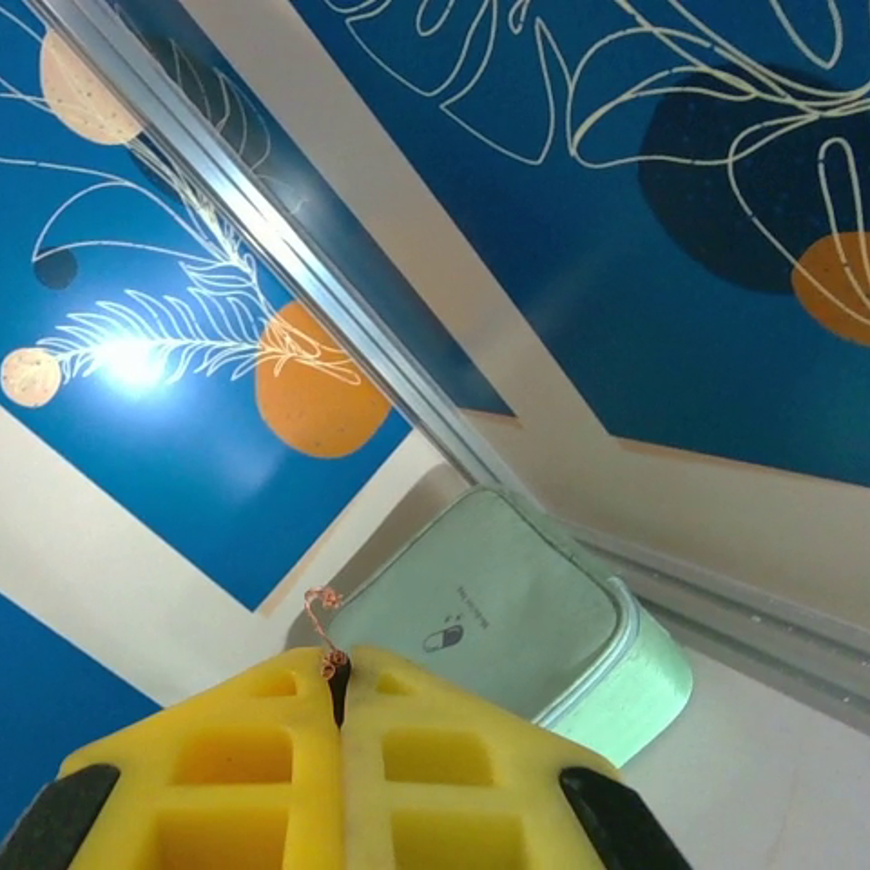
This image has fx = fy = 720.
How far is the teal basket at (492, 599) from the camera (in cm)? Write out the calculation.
Real size ≈ 26.7 cm
Edge pixels: (395, 557), (691, 685)
Size in pixels = √((691 - 395)² + (685 - 557)²) = 322 px
Depth = focal length · real size / size in pixels = 720 · 26.7 / 322 = 59.7 cm
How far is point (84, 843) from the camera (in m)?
0.054
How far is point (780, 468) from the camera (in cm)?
40.8
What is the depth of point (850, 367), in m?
0.312
